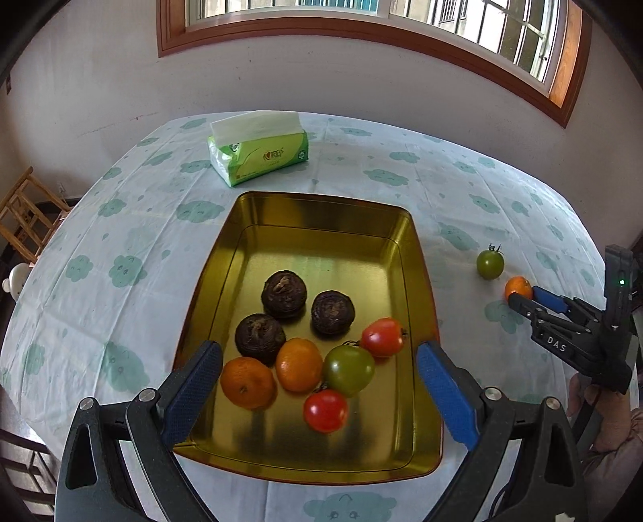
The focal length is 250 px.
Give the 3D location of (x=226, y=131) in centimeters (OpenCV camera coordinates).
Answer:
(-12.3, -18.8, 27.3)

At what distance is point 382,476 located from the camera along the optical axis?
115 millimetres

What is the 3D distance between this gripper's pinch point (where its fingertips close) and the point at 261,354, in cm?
6.1

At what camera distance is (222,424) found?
15.3 centimetres

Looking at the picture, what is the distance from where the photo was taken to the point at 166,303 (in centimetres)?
20.8

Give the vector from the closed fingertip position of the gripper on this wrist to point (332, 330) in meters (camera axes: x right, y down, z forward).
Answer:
(0.011, 0.011, 0.063)

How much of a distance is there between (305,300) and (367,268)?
7.9 cm

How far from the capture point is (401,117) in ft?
2.169

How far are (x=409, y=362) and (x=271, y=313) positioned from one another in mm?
125

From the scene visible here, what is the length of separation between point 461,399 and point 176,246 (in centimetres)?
29.1

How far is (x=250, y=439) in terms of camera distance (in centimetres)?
14.9

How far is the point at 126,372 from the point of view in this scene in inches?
6.35

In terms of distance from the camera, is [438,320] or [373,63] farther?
[373,63]

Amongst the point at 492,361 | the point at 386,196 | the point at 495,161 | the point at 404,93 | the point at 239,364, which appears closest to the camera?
the point at 239,364

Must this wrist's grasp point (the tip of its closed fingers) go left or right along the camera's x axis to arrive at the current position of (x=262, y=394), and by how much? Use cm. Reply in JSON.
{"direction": "left", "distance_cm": 3.8}

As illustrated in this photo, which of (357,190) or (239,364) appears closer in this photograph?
(239,364)

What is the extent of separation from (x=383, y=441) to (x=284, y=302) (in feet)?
0.456

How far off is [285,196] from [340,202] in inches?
2.15

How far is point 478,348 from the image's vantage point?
20.3 cm

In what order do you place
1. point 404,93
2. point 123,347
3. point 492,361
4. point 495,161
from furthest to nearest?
point 404,93, point 495,161, point 492,361, point 123,347

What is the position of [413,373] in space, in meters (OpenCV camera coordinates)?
(0.079, 0.085, 0.187)

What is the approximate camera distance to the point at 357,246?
26.5cm

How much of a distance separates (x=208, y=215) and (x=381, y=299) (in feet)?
0.743

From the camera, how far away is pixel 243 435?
150 millimetres

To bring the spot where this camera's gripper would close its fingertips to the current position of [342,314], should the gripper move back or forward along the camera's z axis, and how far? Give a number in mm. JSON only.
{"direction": "forward", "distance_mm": 64}

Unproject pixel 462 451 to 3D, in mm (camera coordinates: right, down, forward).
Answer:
(123, 154, 144)

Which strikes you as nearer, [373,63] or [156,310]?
[156,310]
